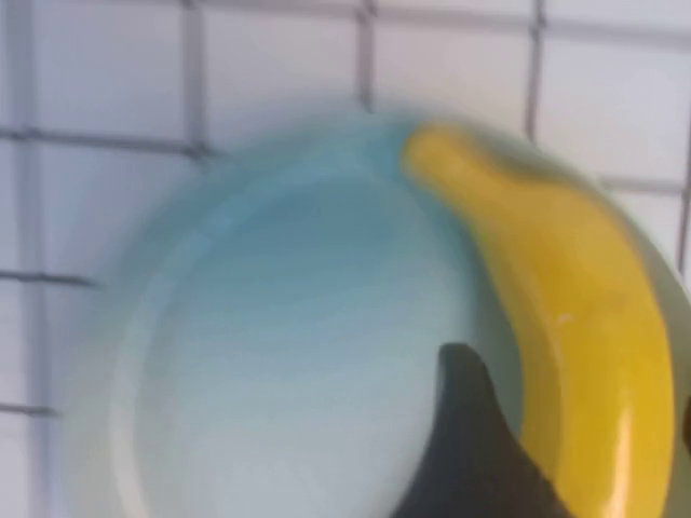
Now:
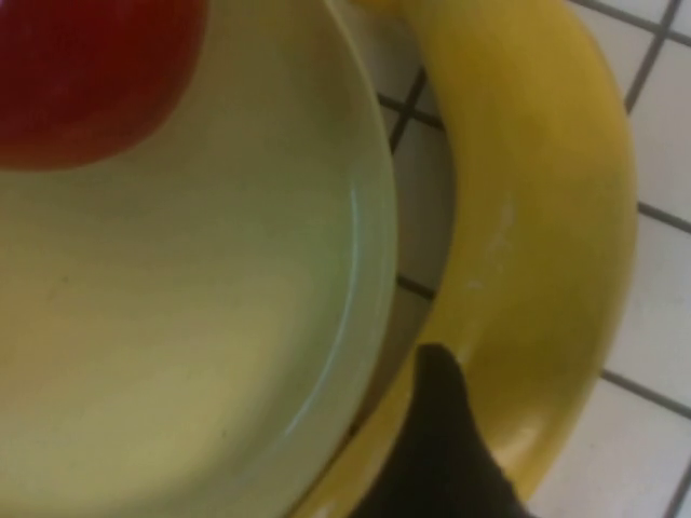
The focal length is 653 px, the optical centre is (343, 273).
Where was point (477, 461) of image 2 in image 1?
on the gripper
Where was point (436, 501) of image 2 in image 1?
on the gripper
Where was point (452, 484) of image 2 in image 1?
on the gripper
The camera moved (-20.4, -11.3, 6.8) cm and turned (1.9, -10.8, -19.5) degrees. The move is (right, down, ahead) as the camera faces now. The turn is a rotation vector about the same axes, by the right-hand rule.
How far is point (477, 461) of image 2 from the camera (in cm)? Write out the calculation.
Same point in image 1: it moves with the camera, so can't triangulate
Estimated depth ≈ 7.7 cm
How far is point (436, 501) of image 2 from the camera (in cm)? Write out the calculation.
Same point in image 1: it moves with the camera, so can't triangulate
Estimated depth ≈ 6.8 cm
